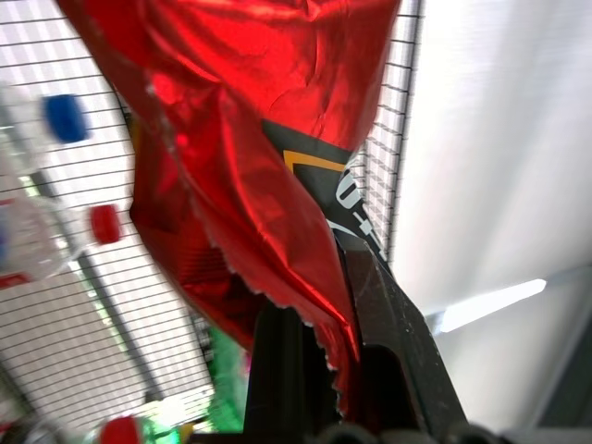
What's the depth of the spot at (x=38, y=257) in this frame?
A: 0.403m B: 0.248m

B

If you stretched a string from the spot at (x=288, y=104) straight to the spot at (x=250, y=411), how long would it be?
A: 0.073m B: 0.037m C: 0.052m

A

What distance is there between the spot at (x=25, y=225) and the spot at (x=197, y=296)?
A: 0.099m B: 0.046m C: 0.453m D: 0.212m

D

What distance is the spot at (x=351, y=289) from the camera at?
A: 0.025m B: 0.042m C: 0.070m D: 0.119m

C

camera-to-spot at (x=25, y=225) minus camera-to-spot at (x=289, y=158)?
A: 0.228m B: 0.139m

B

Nearer to camera: the spot at (x=250, y=411), or the spot at (x=197, y=296)?
A: the spot at (x=250, y=411) B: the spot at (x=197, y=296)

A

Tell me the distance between the camera and the spot at (x=288, y=104).
A: 0.198m B: 0.097m

B

how far is the spot at (x=38, y=257) from the spot at (x=289, y=158) in real life
A: 0.233m B: 0.129m

A

